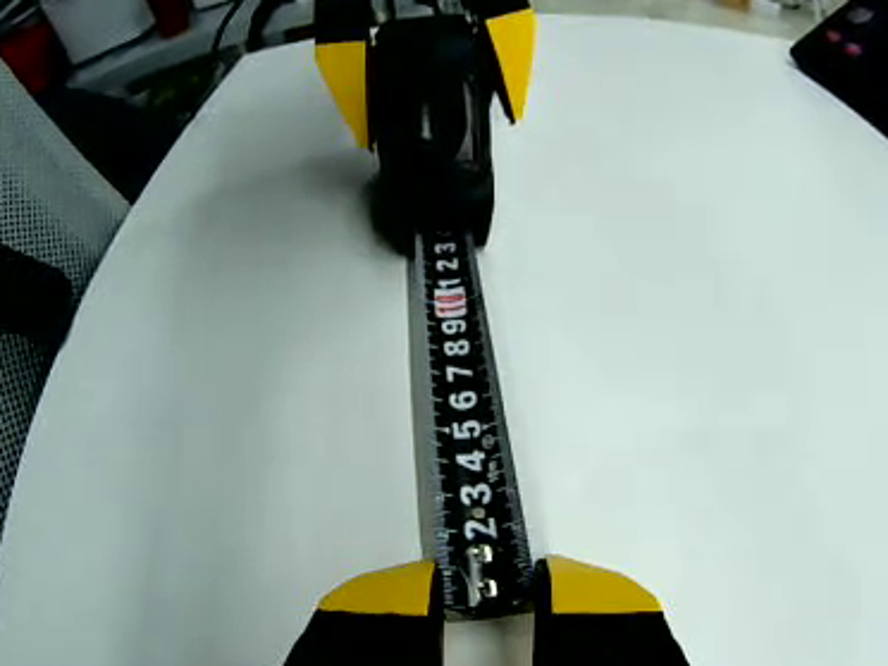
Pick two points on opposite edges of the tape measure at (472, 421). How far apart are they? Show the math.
True size: about 2.6 cm
Edges: (418, 432), (504, 416)
Size in the image = sqrt((504 - 418)^2 + (432 - 416)^2) = 87 px
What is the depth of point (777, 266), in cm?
20.4
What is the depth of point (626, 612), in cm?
7.6
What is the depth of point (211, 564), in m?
0.125
